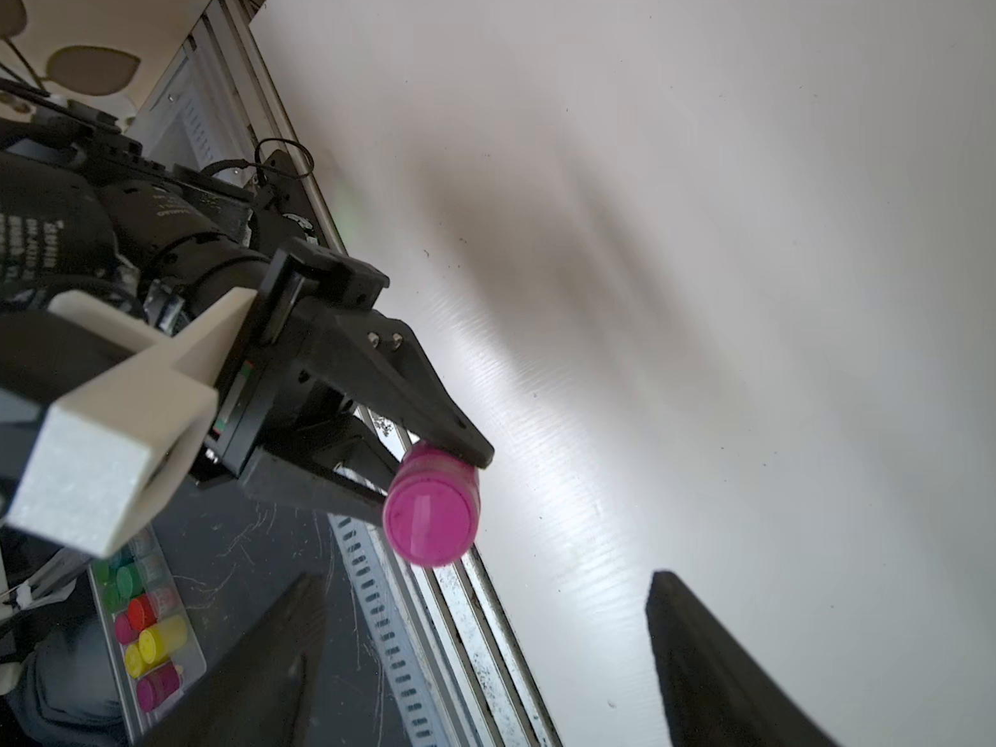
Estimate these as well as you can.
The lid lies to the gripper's left.
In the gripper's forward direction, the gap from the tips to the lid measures 0.045 m.
